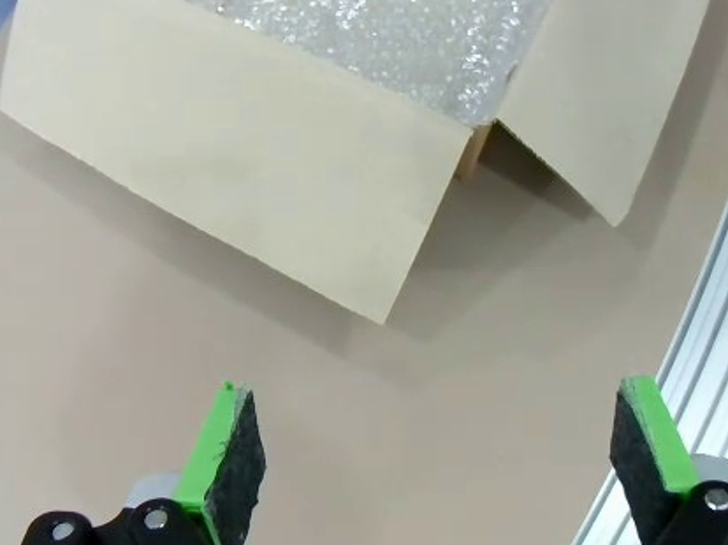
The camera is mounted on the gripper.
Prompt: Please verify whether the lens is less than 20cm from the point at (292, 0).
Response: no

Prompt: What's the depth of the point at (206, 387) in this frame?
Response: Estimated at 41.4cm.

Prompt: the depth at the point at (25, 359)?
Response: I'd say 42.8cm.

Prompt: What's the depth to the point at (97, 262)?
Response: 43.2cm, roughly.

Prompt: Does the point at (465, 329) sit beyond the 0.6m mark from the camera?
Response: no

